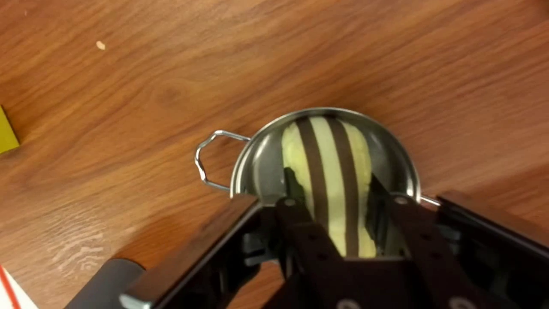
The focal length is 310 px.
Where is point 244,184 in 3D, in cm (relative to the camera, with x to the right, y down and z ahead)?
(-1.8, 1.6, 17.5)

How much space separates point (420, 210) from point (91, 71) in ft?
0.66

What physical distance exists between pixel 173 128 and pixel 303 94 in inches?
3.38

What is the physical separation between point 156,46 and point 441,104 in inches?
6.54

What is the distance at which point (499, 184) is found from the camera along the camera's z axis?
0.18 metres

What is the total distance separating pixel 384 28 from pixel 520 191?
12.5 centimetres

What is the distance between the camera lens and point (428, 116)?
0.582 ft

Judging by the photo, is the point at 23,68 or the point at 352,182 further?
the point at 23,68

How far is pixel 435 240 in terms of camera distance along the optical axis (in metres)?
0.10

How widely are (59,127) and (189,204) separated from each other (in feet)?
0.33

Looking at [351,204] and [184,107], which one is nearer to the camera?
[351,204]

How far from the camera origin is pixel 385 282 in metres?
0.09

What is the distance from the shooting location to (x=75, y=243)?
0.25 m

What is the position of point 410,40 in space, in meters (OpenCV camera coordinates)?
(0.070, -0.061, 0.165)

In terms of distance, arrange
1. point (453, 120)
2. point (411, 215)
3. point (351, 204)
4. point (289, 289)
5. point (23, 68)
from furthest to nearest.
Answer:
point (23, 68), point (453, 120), point (351, 204), point (411, 215), point (289, 289)

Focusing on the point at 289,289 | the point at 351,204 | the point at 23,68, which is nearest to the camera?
the point at 289,289

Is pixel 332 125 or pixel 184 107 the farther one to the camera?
pixel 184 107

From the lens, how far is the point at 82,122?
0.21m

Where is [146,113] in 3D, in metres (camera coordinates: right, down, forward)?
(-0.083, -0.027, 0.201)

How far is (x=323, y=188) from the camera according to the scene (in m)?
0.14

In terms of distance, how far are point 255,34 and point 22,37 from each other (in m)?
0.15

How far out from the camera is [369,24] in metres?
0.17

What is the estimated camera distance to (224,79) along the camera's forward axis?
186 millimetres
